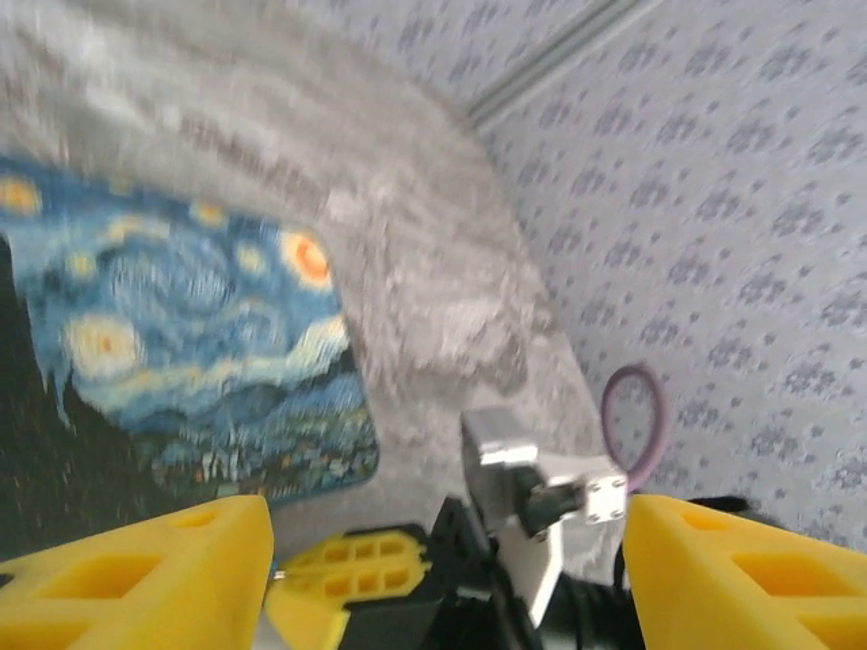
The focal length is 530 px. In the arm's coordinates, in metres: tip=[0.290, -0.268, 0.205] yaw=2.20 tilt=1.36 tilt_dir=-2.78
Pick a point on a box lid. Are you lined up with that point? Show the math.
Box lid: pixel (190, 352)
Going straight down, the gripper lands: below the picture
Gap right in the picture ≈ -0.016 m
Gap up in the picture ≈ 0.087 m
Picture right, in the arm's axes = (cos(yaw), sin(yaw)) = (cos(2.20), sin(2.20)) = (-0.589, 0.808)
Picture up, in the arm's axes = (-sin(yaw), cos(yaw)) = (-0.808, -0.589)
Move = gap right × picture right + gap up × picture up = -0.016 × (-0.589, 0.808) + 0.087 × (-0.808, -0.589) = (-0.061, -0.064) m
Target = tip + move = (0.290, -0.268) + (-0.061, -0.064) = (0.229, -0.332) m
Distance to move = √((-0.061)² + (-0.064)²) = 0.088 m
Lined up (within 0.02 m)? 0.088 ≥ 0.02, so no
